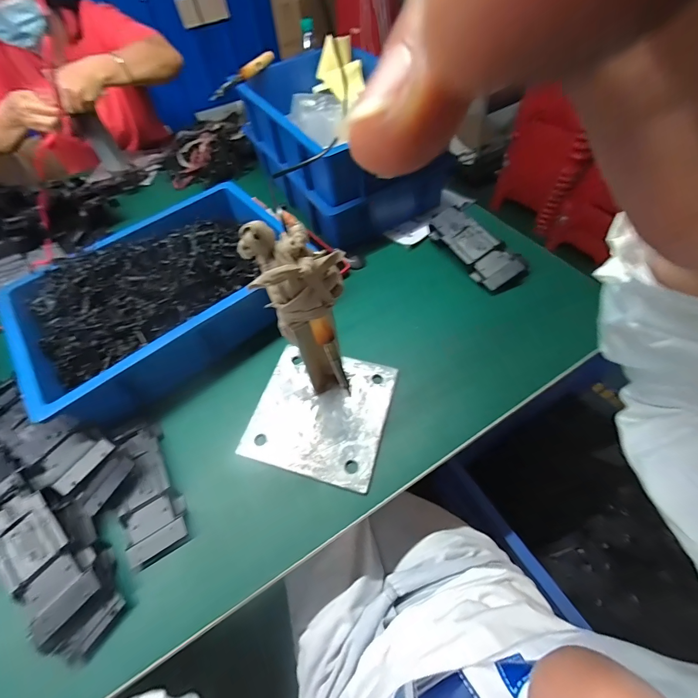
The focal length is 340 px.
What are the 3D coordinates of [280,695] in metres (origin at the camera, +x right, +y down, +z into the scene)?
(-0.095, 0.482, 0.468)

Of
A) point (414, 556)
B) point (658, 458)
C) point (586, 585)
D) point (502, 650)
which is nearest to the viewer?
point (658, 458)

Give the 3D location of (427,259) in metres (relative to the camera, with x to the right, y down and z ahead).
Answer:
(0.171, -0.196, 0.733)

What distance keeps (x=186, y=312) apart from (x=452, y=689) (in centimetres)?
55.4

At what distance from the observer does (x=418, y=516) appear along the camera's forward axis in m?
0.625

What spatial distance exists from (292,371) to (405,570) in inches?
13.35

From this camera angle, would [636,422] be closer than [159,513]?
Yes

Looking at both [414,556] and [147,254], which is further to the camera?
[147,254]

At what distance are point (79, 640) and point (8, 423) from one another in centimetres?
30.1

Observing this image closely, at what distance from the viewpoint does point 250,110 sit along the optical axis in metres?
0.736

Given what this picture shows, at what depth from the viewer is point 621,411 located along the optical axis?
27.9 centimetres

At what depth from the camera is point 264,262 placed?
32.8cm

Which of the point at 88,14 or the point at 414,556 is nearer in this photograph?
the point at 414,556

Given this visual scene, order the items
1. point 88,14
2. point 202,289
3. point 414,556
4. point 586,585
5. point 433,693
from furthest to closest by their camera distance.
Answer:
1. point 88,14
2. point 586,585
3. point 202,289
4. point 414,556
5. point 433,693

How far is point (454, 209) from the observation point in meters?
0.676

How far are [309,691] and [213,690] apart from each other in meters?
0.124

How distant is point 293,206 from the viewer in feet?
2.639

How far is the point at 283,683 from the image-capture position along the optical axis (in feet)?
1.570

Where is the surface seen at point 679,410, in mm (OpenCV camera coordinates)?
(232, 43, 236)

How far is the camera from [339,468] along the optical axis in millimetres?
461

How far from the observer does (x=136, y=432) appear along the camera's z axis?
49.7 cm

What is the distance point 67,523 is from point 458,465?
0.678m

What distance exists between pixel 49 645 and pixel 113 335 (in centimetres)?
36.8
